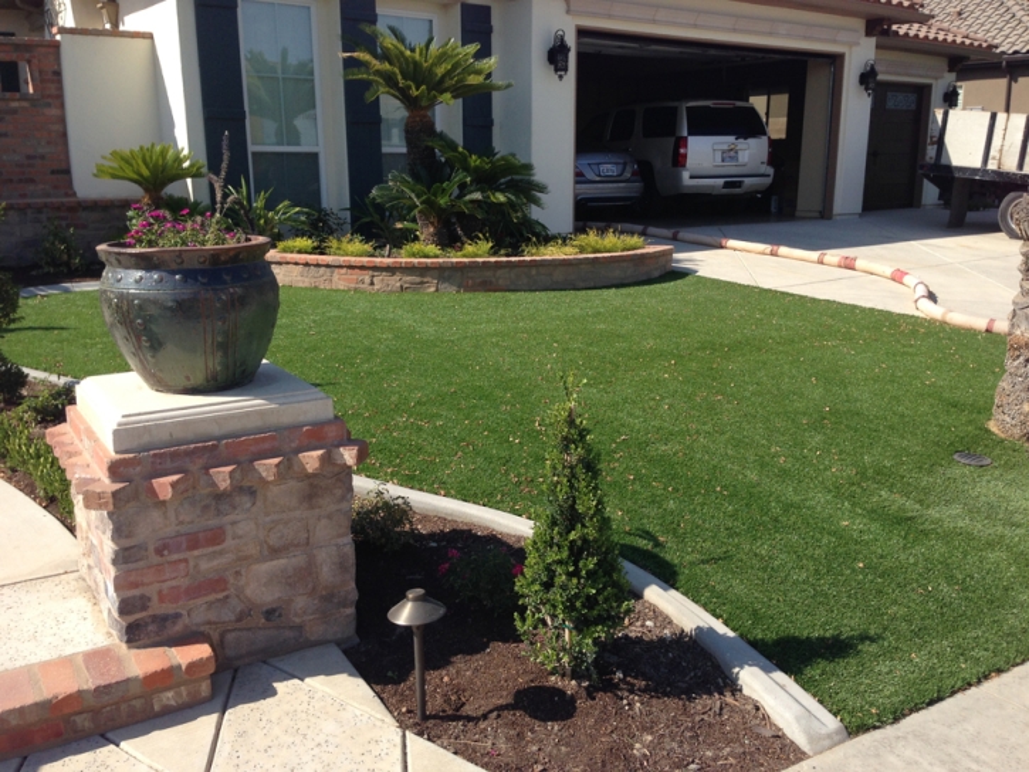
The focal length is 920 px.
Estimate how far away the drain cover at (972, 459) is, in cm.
564.1
